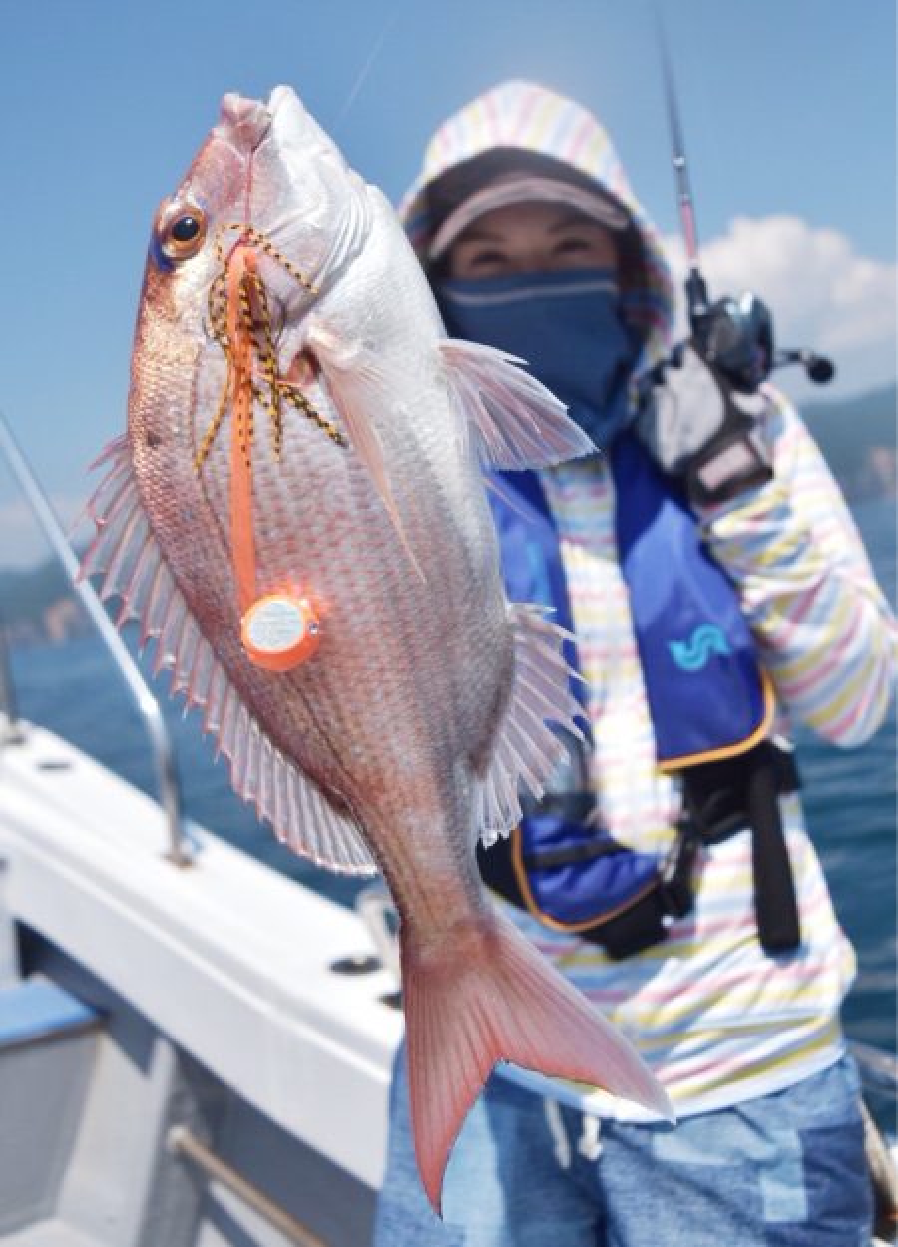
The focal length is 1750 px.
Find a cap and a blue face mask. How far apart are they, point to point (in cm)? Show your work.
Cap: pixel (525, 196), depth ≈ 167.9 cm
Blue face mask: pixel (555, 336), depth ≈ 169.1 cm
Difference across the image ≈ 13.5 cm
Depth difference = 169.1 − 167.9 = 1.2 cm
Straight-line distance = √(difference across the image² + depth difference²) = √(13.5² + 1.2²) = 13.6 cm
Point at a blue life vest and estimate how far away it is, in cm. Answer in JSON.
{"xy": [673, 675], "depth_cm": 180.3}
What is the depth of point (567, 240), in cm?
173.6
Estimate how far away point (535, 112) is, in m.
1.755
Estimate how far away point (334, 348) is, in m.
1.296
